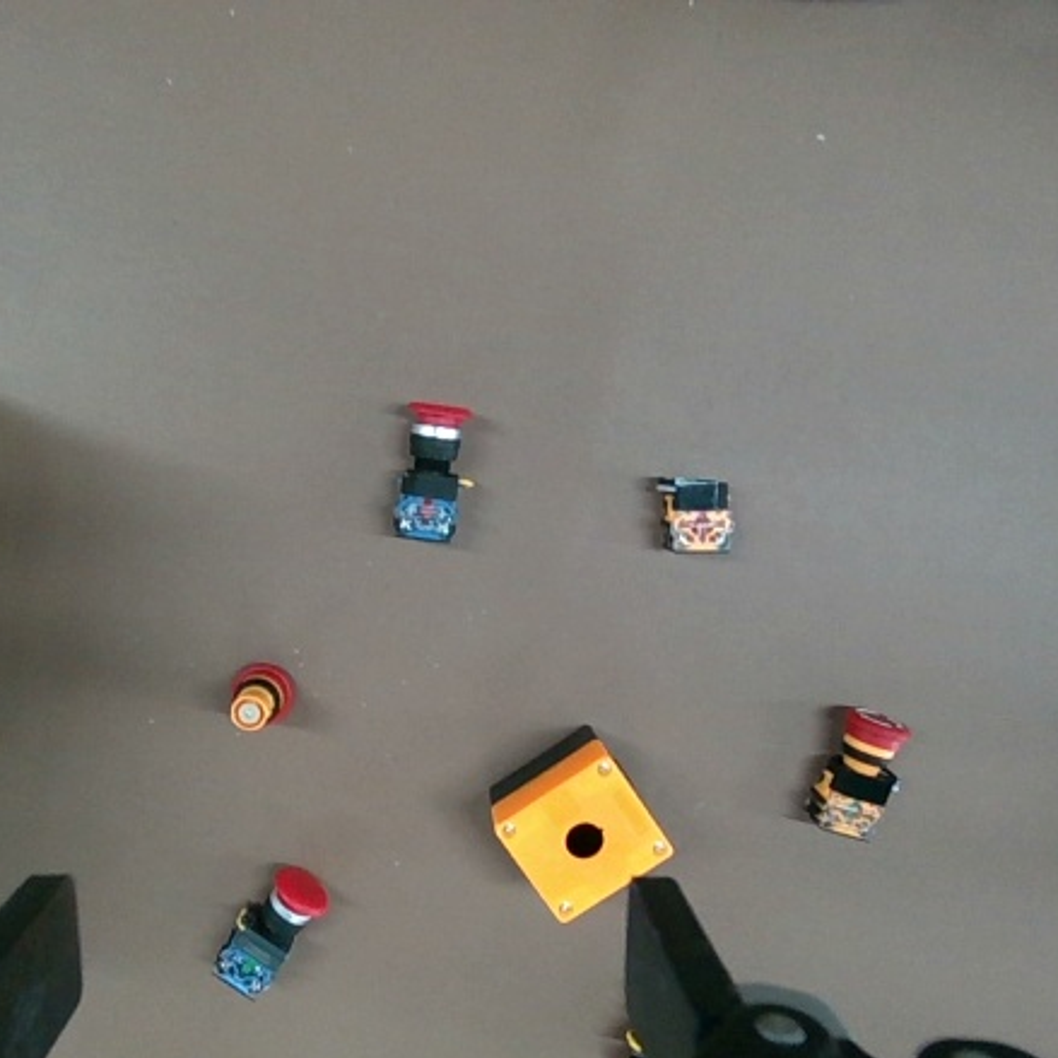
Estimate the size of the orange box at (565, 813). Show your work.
Physical span ≈ 8.8 cm
Edge pixels: (531, 762), (618, 890)
Span in the image = √((618 - 531)² + (890 - 762)²) = 155 px
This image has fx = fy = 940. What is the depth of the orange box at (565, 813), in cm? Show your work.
Distance = focal length × physical span / span in the image = 940 × 8.8 / 155 = 53.4 cm
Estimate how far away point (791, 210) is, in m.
0.540
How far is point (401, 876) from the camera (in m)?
0.596
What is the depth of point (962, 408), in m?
0.556
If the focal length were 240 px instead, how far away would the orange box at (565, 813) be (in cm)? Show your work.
Distance = focal length × physical span / span in the image = 240 × 8.8 / 155 = 13.6 cm
